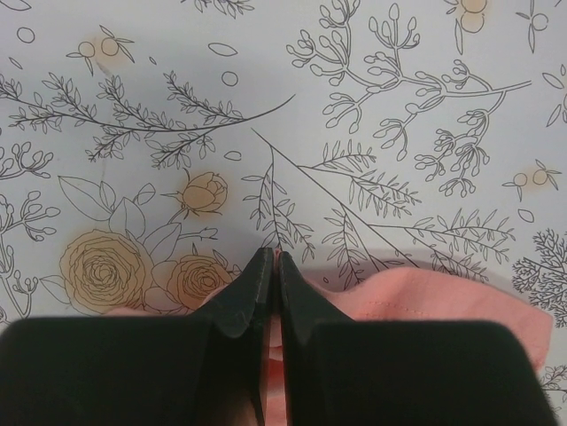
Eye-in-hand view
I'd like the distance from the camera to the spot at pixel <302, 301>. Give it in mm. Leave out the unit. 90
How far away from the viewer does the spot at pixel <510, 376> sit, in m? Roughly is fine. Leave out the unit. 0.03
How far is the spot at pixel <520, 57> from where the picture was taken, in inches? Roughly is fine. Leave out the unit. 6
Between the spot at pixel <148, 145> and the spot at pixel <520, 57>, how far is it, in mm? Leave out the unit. 157
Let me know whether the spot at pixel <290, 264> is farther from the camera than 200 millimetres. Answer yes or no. No.
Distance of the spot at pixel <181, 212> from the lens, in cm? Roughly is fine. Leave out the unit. 15
